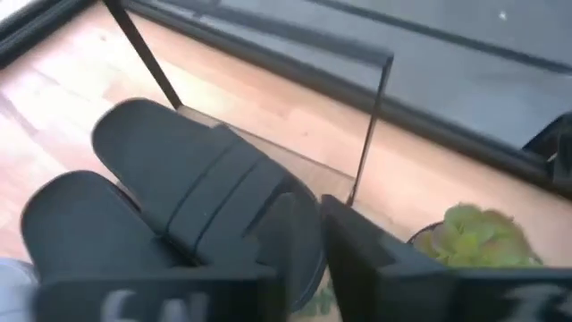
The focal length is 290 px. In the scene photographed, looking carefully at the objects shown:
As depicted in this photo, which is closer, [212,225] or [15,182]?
[212,225]

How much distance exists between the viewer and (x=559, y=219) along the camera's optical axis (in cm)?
23.5

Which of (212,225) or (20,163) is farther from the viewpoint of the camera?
(20,163)

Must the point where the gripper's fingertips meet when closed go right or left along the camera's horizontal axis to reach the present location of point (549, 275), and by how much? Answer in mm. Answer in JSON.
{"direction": "right", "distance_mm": 22}

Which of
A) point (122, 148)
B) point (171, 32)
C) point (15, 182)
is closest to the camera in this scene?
point (122, 148)

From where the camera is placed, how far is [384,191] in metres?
0.266

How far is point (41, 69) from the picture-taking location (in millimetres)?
415

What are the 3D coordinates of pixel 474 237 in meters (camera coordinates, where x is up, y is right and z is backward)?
(-0.045, 0.109, -0.164)

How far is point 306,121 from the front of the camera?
31.1 cm

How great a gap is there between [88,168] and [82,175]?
108 mm

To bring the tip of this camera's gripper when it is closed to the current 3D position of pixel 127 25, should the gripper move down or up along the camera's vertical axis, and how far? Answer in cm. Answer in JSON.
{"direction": "up", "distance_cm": 11.8}

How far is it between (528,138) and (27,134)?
0.553 metres

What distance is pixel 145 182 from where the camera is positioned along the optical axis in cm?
20.8

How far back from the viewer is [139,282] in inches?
1.31

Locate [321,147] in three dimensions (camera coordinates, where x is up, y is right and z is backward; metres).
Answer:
(0.011, 0.037, -0.292)

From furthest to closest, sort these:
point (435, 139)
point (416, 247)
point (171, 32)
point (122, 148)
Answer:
point (171, 32)
point (435, 139)
point (122, 148)
point (416, 247)

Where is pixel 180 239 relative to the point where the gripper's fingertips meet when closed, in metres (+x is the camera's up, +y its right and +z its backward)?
(-0.029, -0.072, -0.060)

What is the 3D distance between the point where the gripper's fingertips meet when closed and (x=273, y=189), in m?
0.076

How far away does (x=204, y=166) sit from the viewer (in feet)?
0.644

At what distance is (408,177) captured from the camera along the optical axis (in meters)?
0.268

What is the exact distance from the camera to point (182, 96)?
356mm

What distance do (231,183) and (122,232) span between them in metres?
0.087

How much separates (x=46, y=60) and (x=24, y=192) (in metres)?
0.218

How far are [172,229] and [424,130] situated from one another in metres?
0.240

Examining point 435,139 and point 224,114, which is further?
point 224,114

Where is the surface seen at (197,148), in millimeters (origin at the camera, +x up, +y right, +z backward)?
(7, -63, -211)

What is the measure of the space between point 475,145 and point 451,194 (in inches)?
2.12
